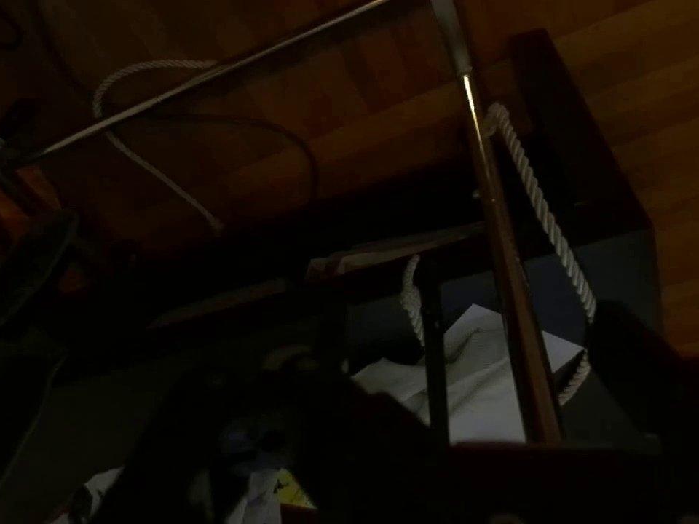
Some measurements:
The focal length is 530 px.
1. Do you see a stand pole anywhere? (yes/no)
yes
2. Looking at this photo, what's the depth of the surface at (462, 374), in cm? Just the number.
48.2
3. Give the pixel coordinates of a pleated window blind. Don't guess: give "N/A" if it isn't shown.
N/A
